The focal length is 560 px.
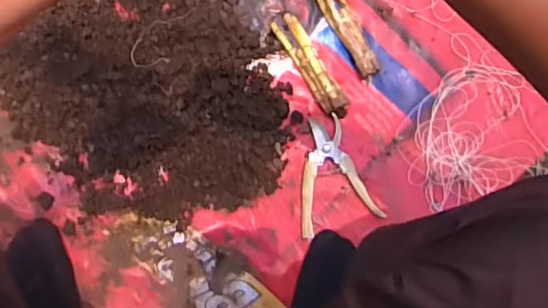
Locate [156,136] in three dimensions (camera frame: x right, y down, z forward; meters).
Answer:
(-0.153, -0.023, 0.714)

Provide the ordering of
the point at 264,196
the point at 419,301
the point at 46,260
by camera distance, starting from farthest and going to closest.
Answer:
the point at 264,196 > the point at 46,260 > the point at 419,301

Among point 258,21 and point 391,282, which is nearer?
point 391,282

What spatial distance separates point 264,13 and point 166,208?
300 millimetres

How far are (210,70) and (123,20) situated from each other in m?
0.144

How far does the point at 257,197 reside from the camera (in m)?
0.739

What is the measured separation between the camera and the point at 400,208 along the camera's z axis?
750mm

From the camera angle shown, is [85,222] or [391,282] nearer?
[391,282]

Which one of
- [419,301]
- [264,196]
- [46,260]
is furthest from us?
[264,196]

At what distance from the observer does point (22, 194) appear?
711 millimetres

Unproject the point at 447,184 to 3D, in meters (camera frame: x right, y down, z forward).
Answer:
(0.228, 0.040, 0.759)

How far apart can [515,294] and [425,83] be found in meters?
0.489

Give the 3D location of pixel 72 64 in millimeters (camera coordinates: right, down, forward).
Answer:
(-267, -119, 717)

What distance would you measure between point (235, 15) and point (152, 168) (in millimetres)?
242

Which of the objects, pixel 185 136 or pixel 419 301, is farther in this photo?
pixel 185 136

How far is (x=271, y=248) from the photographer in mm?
730

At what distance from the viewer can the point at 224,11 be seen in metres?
0.763

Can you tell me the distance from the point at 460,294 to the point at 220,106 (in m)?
0.447

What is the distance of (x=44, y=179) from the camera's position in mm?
715

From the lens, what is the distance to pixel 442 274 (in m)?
0.359

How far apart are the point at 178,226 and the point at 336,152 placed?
0.757 feet

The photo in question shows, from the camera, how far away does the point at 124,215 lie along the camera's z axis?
719mm

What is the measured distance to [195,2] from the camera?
0.759 metres
